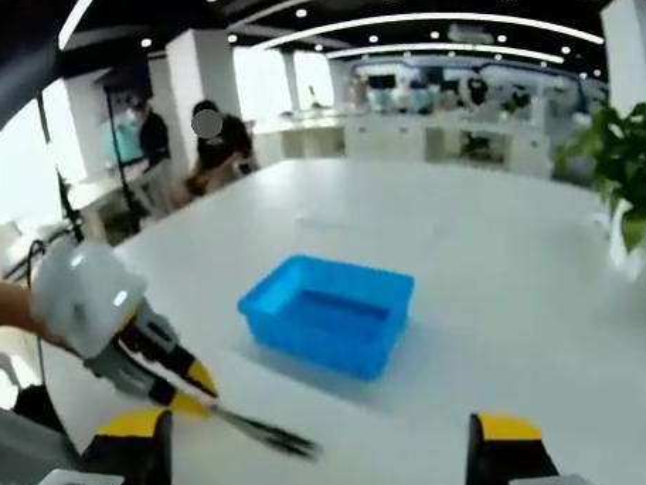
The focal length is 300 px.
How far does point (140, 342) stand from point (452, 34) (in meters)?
5.517

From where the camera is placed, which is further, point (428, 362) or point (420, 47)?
point (420, 47)

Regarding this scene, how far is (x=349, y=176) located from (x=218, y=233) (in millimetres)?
458

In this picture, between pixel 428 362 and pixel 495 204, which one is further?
pixel 495 204

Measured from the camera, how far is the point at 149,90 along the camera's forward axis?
145.5 cm

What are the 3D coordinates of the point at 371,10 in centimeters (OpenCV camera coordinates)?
(73.7, -349.5, 342.6)

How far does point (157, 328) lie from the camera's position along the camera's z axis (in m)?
0.231

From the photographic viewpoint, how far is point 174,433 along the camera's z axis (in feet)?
0.725

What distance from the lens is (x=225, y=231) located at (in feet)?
2.110

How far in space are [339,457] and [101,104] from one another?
7.520 ft

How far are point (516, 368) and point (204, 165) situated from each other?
224.1 cm

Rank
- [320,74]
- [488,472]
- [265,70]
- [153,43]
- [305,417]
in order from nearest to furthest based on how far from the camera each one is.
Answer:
[488,472] < [305,417] < [153,43] < [265,70] < [320,74]

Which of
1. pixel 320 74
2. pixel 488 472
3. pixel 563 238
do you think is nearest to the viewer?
pixel 488 472

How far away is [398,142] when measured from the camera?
2.439m

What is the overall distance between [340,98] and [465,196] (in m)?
5.369

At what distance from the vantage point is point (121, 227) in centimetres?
213.9

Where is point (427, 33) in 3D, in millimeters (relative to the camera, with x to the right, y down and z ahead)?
(1888, -3847, 4208)

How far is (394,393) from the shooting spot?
0.822 ft

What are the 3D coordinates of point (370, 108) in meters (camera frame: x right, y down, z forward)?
(0.798, -2.265, 4.621)

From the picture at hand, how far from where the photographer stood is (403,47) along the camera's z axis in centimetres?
467.3

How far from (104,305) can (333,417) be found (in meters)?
0.212

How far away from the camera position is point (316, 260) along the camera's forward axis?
0.386 metres
